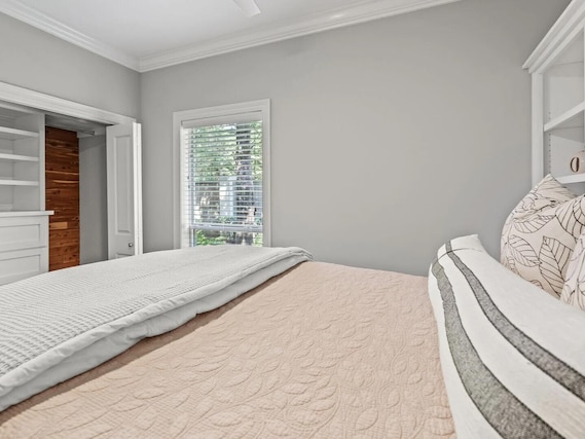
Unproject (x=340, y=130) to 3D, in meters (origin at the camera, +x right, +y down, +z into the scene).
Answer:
(0.39, -0.73, 2.74)

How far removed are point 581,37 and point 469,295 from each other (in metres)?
1.72

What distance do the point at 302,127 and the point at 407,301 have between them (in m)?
2.02

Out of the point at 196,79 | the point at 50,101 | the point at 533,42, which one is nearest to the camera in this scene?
the point at 533,42

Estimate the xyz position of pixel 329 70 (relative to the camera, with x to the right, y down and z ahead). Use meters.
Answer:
(0.30, -1.24, 2.77)

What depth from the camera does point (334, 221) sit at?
2.79m

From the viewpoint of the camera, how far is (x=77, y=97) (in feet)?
9.73

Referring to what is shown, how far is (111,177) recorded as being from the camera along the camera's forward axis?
3.39 meters

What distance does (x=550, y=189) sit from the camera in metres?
1.16

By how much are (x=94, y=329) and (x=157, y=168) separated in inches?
120

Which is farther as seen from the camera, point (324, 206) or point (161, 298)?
point (324, 206)

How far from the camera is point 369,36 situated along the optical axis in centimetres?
265

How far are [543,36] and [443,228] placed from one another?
141 centimetres

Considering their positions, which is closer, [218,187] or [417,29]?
[417,29]

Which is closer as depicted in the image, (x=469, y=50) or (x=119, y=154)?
(x=469, y=50)

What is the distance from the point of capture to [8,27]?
247 cm

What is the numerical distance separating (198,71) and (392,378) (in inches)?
132

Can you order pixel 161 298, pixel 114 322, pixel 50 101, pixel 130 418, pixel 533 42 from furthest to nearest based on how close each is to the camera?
pixel 50 101, pixel 533 42, pixel 161 298, pixel 114 322, pixel 130 418

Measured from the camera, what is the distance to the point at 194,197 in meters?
3.46

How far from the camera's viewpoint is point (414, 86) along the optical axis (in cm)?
253

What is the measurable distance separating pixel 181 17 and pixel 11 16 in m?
1.25

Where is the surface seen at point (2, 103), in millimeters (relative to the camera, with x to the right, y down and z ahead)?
(-2275, -911, 2549)

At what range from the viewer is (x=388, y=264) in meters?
2.63
